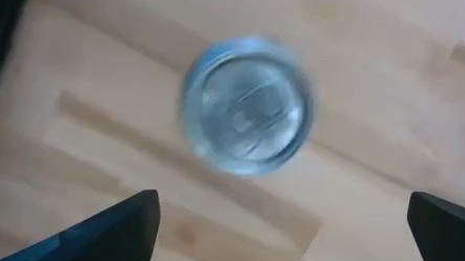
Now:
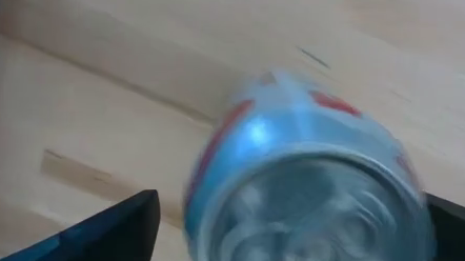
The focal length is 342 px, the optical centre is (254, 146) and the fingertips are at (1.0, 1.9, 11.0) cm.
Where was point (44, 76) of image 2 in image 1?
[69, 34]
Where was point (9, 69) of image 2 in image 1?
[42, 27]
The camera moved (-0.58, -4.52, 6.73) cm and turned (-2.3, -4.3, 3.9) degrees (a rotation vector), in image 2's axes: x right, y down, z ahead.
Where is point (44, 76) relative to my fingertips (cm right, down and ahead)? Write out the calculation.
Same point in image 1: (69, 34)
Lens distortion: small
Corrected for the turn = (69, 34) rotated by (2.3, 4.3, -3.9) degrees = (91, 35)
Disparity in x = 91 - 44 = 47 px
Pixels from centre = 91 - 254 = -163 px
Depth = (focal length · move right - pixels from centre · move ahead) / disparity = (342 · (-0.58) - (-163) · 6.73) / 47 = (-198.36 - (-1096.99)) / 47 = 898.63 / 47 = 19.1 cm
Right of the camera = (x - centre x) · depth / focal length = (44 - 254) · 19.1 / 342 = -11.7 cm
Down from the camera = (y - centre y) · depth / focal length = (76 - 146) · 19.1 / 342 = -3.9 cm
Offset = (right, down, depth) - fingertips = (-11.7, -3.9, 19.1) - (1.0, 1.9, 11.0) = (-12.7, -5.8, 8.1) cm
Between the fingers? no
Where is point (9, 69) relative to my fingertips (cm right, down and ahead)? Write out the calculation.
Same point in image 1: (42, 27)
Lens distortion: small
Corrected for the turn = (42, 27) rotated by (2.3, 4.3, -3.9) degrees = (66, 30)
Disparity in x = 66 - 9 = 57 px
Pixels from centre = 66 - 254 = -188 px
Depth = (focal length · move right - pixels from centre · move ahead) / disparity = (342 · (-0.58) - (-188) · 6.73) / 57 = (-198.36 - (-1265.24)) / 57 = 1066.88 / 57 = 18.7 cm
Right of the camera = (x - centre x) · depth / focal length = (9 - 254) · 18.7 / 342 = -13.4 cm
Down from the camera = (y - centre y) · depth / focal length = (69 - 146) · 18.7 / 342 = -4.2 cm
Offset = (right, down, depth) - fingertips = (-13.4, -4.2, 18.7) - (1.0, 1.9, 11.0) = (-14.4, -6.1, 7.7) cm
Between the fingers? no
